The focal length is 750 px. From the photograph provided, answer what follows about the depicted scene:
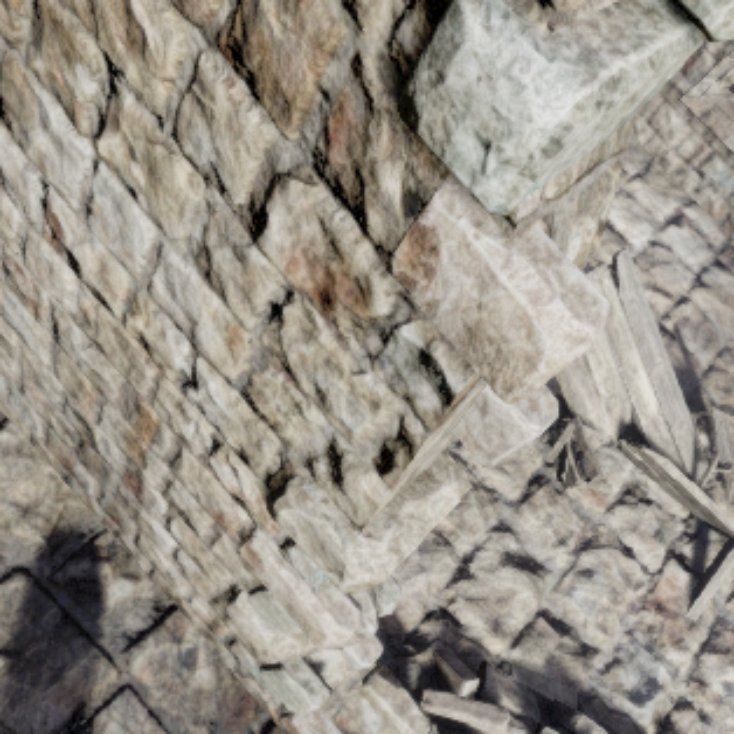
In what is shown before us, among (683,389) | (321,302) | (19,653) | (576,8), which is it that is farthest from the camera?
(683,389)

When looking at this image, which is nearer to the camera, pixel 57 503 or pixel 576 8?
pixel 576 8

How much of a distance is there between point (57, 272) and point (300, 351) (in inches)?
65.0

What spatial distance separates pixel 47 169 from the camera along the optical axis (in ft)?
10.4

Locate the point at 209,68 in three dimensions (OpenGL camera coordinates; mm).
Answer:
(-478, 889, -2274)

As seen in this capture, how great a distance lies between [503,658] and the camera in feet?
22.3

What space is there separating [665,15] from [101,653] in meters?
5.34

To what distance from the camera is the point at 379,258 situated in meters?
2.21

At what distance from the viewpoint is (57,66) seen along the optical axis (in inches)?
109

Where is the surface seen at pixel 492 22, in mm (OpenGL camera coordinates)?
(249, 690, -1550)

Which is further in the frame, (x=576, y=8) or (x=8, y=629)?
(x=8, y=629)

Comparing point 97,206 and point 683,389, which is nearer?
point 97,206

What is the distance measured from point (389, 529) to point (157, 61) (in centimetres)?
205

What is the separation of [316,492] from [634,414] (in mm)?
6105

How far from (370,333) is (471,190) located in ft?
2.37

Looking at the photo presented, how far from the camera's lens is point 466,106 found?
1677 mm

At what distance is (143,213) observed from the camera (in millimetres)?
2882

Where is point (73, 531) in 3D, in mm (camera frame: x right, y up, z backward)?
(-2283, -1289, -5673)

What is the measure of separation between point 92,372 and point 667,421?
6.71 metres

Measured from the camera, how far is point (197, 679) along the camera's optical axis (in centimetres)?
560

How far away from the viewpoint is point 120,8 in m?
2.39

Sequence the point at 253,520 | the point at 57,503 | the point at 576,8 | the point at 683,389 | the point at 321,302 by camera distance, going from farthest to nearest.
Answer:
the point at 683,389 > the point at 57,503 > the point at 253,520 > the point at 321,302 > the point at 576,8

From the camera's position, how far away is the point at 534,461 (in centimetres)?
796
